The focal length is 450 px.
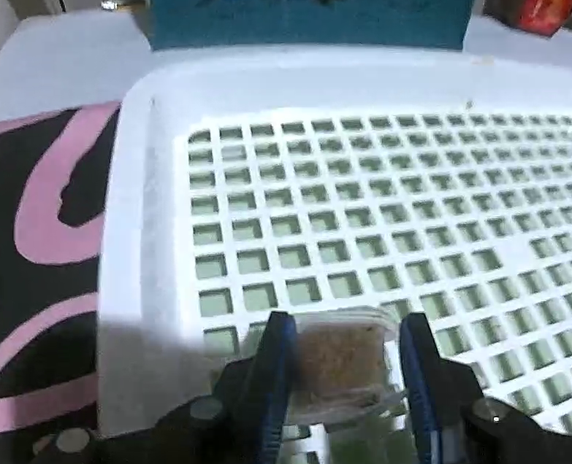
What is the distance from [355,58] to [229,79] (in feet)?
0.229

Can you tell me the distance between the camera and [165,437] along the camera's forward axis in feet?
0.241

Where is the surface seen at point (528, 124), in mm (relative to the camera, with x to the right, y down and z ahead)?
(151, -67, 246)

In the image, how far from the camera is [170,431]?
7.5 cm

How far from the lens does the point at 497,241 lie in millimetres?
181

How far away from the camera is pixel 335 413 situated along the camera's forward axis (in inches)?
4.46

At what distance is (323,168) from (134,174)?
0.284ft

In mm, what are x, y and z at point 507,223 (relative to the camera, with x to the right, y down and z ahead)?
(101, -3, 188)

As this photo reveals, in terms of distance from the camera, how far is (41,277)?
0.559 ft

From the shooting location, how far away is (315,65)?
225 millimetres

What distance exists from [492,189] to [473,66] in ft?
0.291

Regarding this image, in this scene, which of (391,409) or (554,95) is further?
(554,95)

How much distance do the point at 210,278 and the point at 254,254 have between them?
0.020 m

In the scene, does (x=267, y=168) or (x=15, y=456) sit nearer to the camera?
(x=15, y=456)

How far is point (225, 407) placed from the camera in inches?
3.23

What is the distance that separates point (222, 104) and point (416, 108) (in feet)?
0.359

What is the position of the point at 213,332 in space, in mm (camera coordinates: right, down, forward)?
(-25, 34, 149)

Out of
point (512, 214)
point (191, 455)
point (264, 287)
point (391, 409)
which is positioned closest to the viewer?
point (191, 455)

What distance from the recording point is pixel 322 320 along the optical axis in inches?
5.06

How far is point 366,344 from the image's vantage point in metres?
0.122

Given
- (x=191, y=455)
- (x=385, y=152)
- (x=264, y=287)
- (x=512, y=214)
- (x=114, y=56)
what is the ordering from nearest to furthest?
(x=191, y=455) → (x=264, y=287) → (x=512, y=214) → (x=385, y=152) → (x=114, y=56)

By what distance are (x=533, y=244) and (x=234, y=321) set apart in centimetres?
13.4

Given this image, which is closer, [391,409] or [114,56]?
[391,409]
